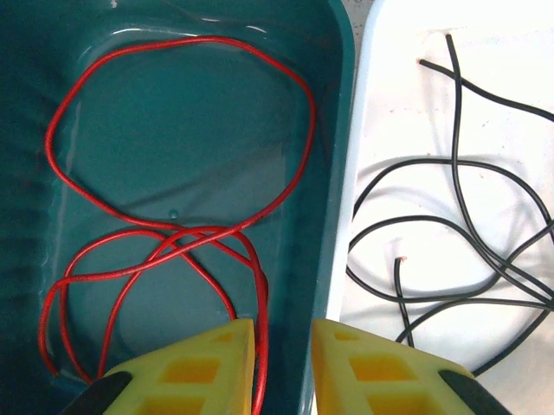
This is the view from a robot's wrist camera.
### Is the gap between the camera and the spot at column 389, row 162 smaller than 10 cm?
No

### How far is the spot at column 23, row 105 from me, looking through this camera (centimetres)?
Roughly 17.1 cm from the viewpoint.

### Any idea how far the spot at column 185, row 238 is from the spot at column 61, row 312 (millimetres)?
It's about 79 mm.

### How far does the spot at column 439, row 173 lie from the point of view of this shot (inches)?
Looks like 8.1 in.

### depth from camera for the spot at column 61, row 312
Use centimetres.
The camera is 18.7 cm from the spot at column 61, row 312.

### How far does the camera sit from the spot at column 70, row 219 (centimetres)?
Close to 19.1 cm.

